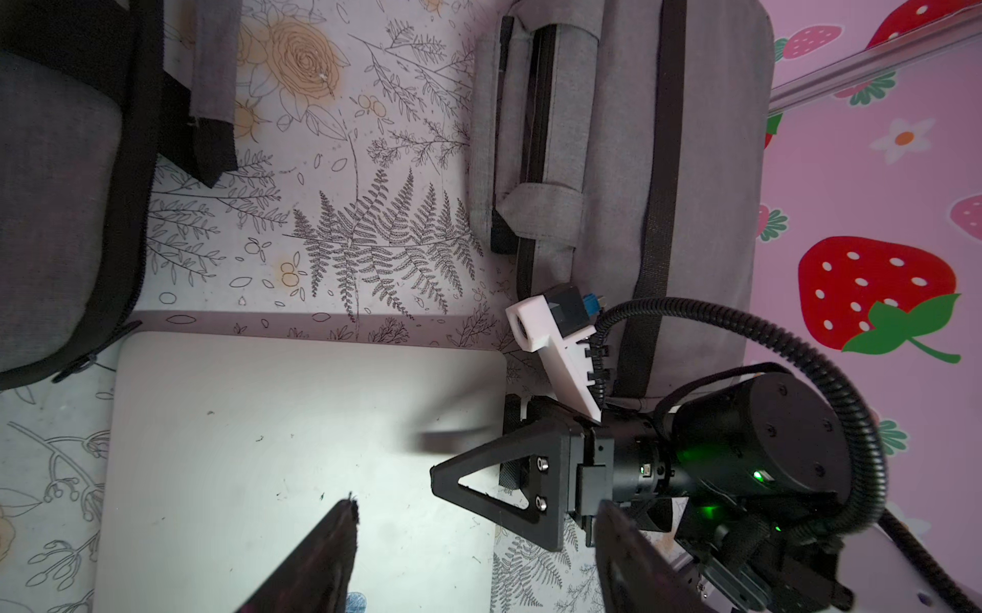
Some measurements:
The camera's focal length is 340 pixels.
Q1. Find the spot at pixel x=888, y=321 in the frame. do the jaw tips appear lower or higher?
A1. lower

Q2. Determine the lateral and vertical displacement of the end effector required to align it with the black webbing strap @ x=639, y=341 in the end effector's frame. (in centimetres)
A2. 13.6 right / 6.3 down

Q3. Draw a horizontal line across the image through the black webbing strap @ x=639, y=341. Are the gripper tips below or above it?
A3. below

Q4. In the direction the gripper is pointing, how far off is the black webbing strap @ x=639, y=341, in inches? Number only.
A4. 7.5

